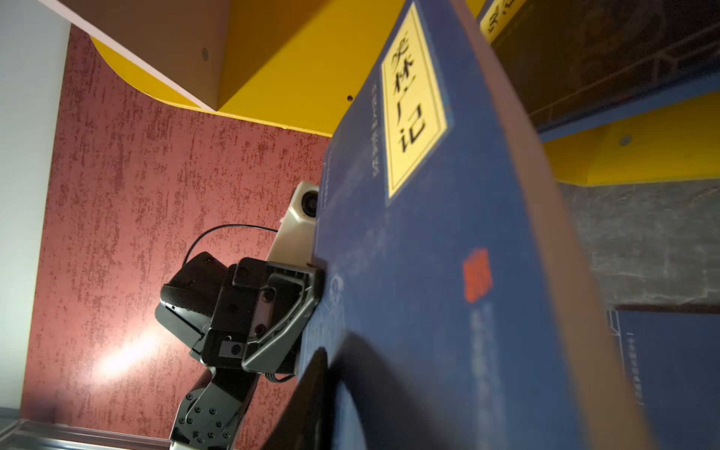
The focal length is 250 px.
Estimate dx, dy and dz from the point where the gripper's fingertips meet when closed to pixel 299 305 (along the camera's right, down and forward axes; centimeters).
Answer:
(-2.8, -0.8, 3.7)

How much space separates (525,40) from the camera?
0.166 meters

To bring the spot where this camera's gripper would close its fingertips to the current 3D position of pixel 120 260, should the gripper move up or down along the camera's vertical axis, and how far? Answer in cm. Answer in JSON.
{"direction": "down", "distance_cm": 4.1}

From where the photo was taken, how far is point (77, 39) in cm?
57.4

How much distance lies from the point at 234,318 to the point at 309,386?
12.2cm

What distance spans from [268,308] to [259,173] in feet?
1.587

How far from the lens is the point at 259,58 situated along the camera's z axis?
0.814 feet

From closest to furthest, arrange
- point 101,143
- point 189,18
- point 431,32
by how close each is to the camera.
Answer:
point 431,32, point 189,18, point 101,143

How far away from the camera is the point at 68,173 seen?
0.580m

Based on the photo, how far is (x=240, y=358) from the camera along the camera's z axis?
17.0cm

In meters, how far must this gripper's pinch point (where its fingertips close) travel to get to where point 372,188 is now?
0.063

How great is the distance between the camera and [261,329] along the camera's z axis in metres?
0.163

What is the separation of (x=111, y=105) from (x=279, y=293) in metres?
0.716

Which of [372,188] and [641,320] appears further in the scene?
[641,320]

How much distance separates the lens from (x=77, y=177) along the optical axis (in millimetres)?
581

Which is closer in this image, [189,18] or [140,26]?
[140,26]

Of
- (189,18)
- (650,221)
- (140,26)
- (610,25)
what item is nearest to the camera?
(610,25)

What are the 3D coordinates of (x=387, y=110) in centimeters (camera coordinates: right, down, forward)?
(1.3, -4.2, 10.5)

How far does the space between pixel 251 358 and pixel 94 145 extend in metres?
0.731

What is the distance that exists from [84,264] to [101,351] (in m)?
0.195

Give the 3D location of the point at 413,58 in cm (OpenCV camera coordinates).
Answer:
(2.1, -5.6, 9.4)

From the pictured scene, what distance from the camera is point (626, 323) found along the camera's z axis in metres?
0.212

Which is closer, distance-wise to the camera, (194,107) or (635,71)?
(635,71)

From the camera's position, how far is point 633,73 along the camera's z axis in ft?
0.330

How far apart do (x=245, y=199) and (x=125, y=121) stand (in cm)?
32.1

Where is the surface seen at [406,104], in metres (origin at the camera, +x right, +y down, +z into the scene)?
(0.018, -0.038, 0.090)

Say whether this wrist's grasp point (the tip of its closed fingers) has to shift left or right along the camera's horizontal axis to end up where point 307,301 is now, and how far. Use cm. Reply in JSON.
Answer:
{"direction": "left", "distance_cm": 2.3}
